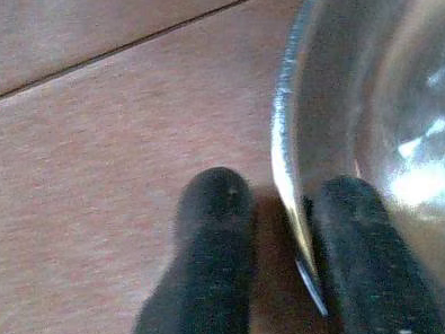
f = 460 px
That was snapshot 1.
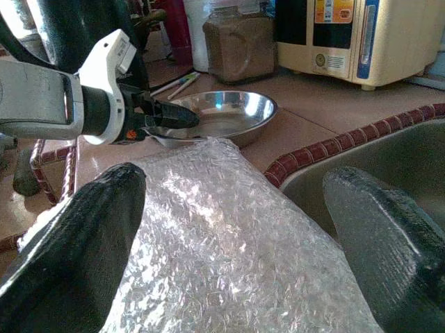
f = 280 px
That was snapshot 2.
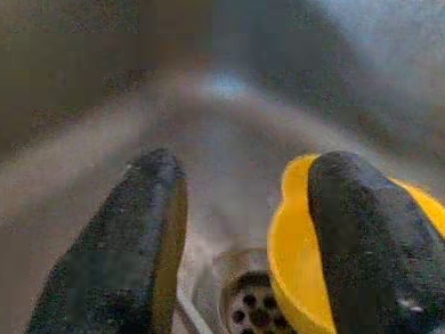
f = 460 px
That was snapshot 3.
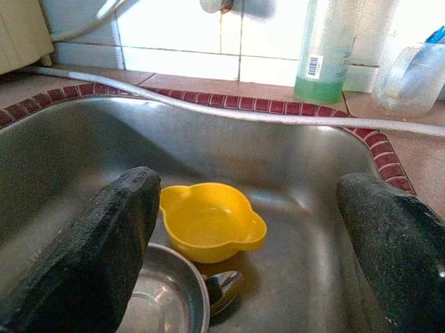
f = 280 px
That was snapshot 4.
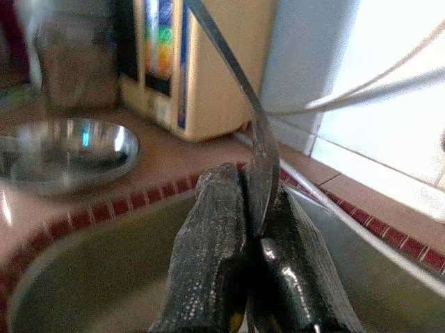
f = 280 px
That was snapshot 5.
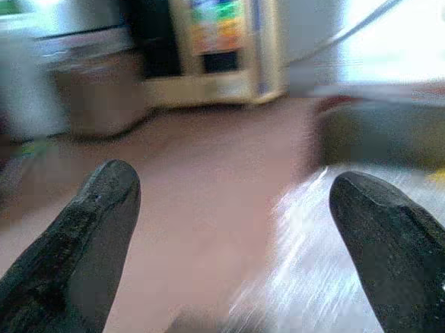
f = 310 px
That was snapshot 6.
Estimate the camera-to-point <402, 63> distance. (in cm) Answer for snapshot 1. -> 12.4 cm
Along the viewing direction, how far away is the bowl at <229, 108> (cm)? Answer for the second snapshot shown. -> 40.0 cm
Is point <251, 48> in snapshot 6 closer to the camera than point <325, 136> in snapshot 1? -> no
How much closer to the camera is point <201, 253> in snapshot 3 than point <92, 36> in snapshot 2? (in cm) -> 12.5 cm
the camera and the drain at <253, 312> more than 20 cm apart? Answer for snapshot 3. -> yes
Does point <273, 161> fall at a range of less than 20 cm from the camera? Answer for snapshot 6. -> no
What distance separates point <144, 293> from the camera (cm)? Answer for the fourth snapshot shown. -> 29.1 cm
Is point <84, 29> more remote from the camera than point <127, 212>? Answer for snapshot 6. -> yes
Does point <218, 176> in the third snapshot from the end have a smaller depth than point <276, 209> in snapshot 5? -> no
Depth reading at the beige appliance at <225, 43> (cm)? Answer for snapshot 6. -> 42.2 cm
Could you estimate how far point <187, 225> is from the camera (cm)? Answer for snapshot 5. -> 6.5 cm
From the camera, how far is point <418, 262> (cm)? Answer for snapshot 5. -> 27.4 cm
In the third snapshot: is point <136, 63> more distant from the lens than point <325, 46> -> yes
